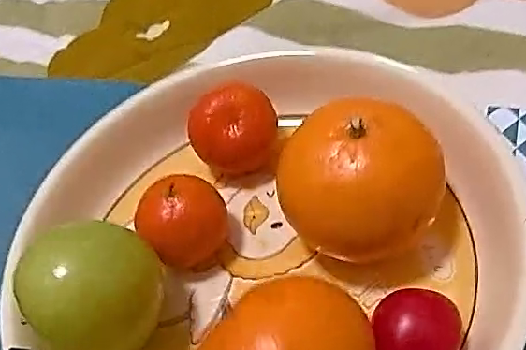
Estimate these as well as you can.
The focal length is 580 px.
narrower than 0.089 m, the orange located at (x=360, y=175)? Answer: Yes.
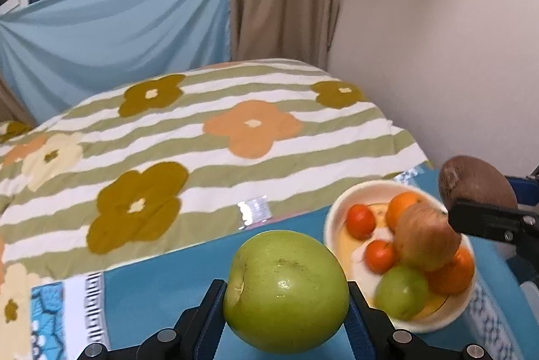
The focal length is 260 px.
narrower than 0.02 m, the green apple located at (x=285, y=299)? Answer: No.
